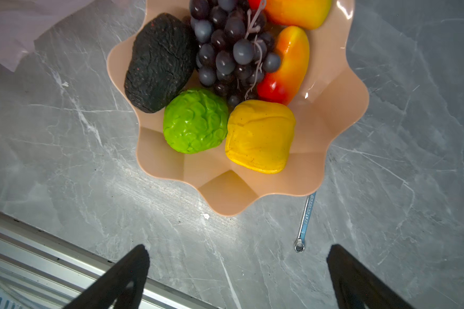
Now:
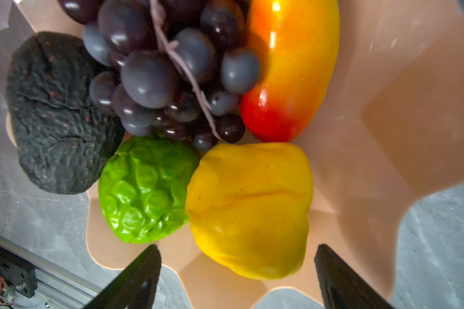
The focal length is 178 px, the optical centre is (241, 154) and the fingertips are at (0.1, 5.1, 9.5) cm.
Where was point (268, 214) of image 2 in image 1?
[276, 128]
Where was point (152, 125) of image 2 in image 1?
[218, 79]
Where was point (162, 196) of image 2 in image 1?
[217, 117]
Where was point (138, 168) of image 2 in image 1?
[206, 99]
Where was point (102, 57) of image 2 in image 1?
[203, 37]
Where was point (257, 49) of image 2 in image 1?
[279, 55]
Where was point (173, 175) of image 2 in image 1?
[222, 109]
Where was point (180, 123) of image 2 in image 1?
[231, 82]
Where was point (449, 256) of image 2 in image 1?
[347, 195]
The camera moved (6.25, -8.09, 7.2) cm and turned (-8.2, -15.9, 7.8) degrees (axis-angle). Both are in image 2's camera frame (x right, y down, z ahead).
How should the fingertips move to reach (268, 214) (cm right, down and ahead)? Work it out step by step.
Match in image 1: (276, 128)
Lens distortion: small
Without the rotation = (276, 128) rotated by (8.2, 15.9, -7.8) degrees = (328, 88)
Parallax in y = 88 - 214 = -126 px
Pixels from centre = 88 - 154 = -66 px
Depth = (focal length * move down - pixels from centre * move ahead) / parallax = (178 * (-8.09) - (-66) * 7.2) / (-126) = (-1440.02 - (-475.2)) / (-126) = -964.82 / (-126) = 7.7 cm
Right of the camera: about 1.2 cm
Down from the camera: about 2.4 cm
From the fingertips = (right, down, depth) - fingertips = (1.2, 2.4, 7.7) - (0.1, 5.1, 9.5) = (1.1, -2.7, -1.8) cm
Between the fingers? no
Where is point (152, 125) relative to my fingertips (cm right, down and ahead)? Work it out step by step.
Match in image 1: (218, 79)
Lens distortion: small
Without the rotation = (218, 79) rotated by (8.2, 15.9, -7.8) degrees = (255, 48)
Parallax in x = 255 - 152 = 103 px
Pixels from centre = 255 - 241 = 14 px
Depth = (focal length * move right - pixels from centre * move ahead) / parallax = (178 * 6.25 - 14 * 7.2) / 103 = (1112.5 - 100.8) / 103 = 1011.7 / 103 = 9.8 cm
Right of the camera = (x - centre x) * depth / focal length = (152 - 241) * 9.8 / 178 = -4.9 cm
Down from the camera = (y - centre y) * depth / focal length = (125 - 154) * 9.8 / 178 = -1.6 cm
From the fingertips = (right, down, depth) - fingertips = (-4.9, -1.6, 9.8) - (0.1, 5.1, 9.5) = (-5.0, -6.7, 0.3) cm
Between the fingers? no
